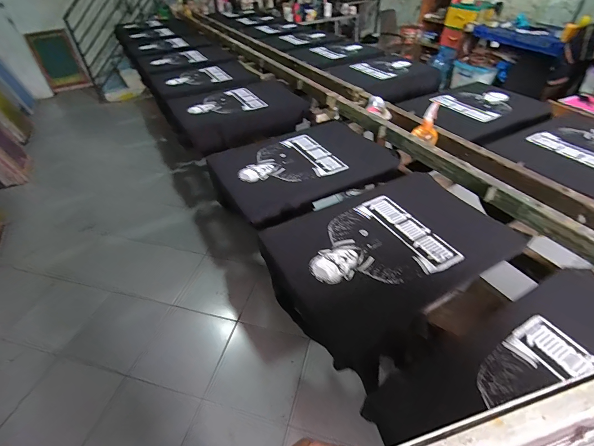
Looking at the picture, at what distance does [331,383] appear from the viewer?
1.32m

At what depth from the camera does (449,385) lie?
57.9 centimetres

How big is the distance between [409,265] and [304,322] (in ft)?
0.95

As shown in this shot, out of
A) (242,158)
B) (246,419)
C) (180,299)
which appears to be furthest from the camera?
(180,299)

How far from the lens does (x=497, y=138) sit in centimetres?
123.2

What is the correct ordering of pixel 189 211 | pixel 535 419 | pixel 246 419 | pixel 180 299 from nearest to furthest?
pixel 535 419
pixel 246 419
pixel 180 299
pixel 189 211

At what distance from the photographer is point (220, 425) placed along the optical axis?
1.29 metres

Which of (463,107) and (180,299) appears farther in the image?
(180,299)

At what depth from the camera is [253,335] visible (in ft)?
5.47

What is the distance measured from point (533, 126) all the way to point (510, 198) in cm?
61.7

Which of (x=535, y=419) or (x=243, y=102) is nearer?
(x=535, y=419)

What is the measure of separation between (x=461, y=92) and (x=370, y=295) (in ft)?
4.45

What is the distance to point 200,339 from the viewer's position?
1634mm

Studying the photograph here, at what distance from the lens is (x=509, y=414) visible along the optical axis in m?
0.38

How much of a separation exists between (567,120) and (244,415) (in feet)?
6.08

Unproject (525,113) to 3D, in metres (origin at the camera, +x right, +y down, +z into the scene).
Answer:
(1.006, -0.482, 1.387)

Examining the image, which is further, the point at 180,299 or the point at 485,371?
the point at 180,299

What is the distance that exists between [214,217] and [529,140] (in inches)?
72.79

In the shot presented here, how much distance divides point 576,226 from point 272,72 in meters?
1.67

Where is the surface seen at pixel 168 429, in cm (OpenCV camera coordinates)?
(-53.3, 85.8, 131.0)

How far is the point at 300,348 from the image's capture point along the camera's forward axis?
1.56 meters

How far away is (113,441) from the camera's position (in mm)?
1285

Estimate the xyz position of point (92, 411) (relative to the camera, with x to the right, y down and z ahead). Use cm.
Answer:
(-88.4, 81.2, 136.2)
